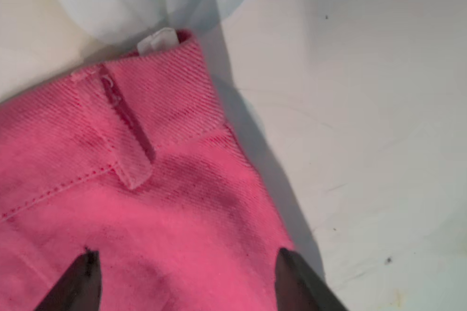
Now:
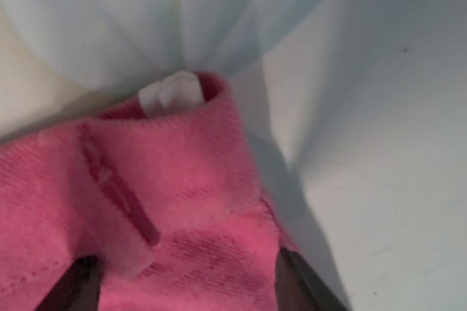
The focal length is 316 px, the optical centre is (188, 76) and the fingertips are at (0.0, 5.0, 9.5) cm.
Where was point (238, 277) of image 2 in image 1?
[215, 195]
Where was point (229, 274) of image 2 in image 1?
[208, 192]
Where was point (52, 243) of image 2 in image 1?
[77, 159]
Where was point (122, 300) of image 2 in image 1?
[127, 213]
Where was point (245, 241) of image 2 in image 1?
[217, 166]
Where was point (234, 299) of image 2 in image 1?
[213, 211]
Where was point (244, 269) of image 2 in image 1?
[219, 189]
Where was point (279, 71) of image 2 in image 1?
[234, 32]
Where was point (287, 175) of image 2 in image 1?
[248, 116]
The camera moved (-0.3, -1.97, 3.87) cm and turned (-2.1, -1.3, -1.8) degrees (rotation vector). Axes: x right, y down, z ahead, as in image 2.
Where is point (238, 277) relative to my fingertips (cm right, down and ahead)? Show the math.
In image 1: (215, 195)
Lens distortion: small
With the camera's turn undone = (215, 195) rotated by (2.1, 1.3, 1.8) degrees = (218, 183)
Disparity in y = 183 - 277 = -94 px
Pixels from centre = 183 - 76 = 107 px
Depth = (focal length * move down - pixels from centre * move ahead) / disparity = (316 * (-1.97) - 107 * 3.87) / (-94) = (-622.52 - 414.09) / (-94) = -1036.61 / (-94) = 11.0 cm
Right of the camera ~ 1.8 cm
Down from the camera ~ 6.5 cm
From the fingertips = (right, down, depth) - fingertips = (1.8, 6.5, 11.0) - (0.0, 5.0, 9.5) = (1.8, 1.5, 1.5) cm
Would closing now pinch that exact spot? no
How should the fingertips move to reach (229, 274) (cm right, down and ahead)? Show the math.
In image 1: (208, 192)
Lens distortion: small
With the camera's turn undone = (208, 192) rotated by (2.1, 1.3, 1.8) degrees = (211, 180)
Disparity in y = 180 - 274 = -94 px
Pixels from centre = 180 - 76 = 104 px
Depth = (focal length * move down - pixels from centre * move ahead) / disparity = (316 * (-1.97) - 104 * 3.87) / (-94) = (-622.52 - 402.48) / (-94) = -1025 / (-94) = 10.9 cm
Right of the camera ~ 1.4 cm
Down from the camera ~ 6.4 cm
From the fingertips = (right, down, depth) - fingertips = (1.4, 6.4, 10.9) - (0.0, 5.0, 9.5) = (1.4, 1.4, 1.4) cm
Would closing now pinch that exact spot? no
